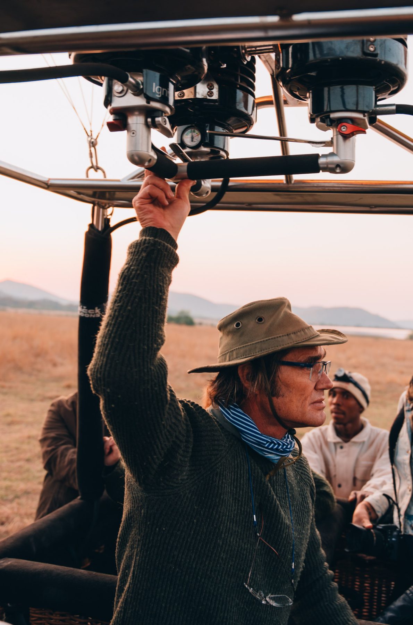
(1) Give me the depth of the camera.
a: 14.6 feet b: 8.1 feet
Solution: b
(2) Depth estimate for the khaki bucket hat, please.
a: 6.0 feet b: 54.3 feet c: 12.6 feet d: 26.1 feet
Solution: a
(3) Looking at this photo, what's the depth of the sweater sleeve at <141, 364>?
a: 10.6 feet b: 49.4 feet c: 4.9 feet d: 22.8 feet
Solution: c
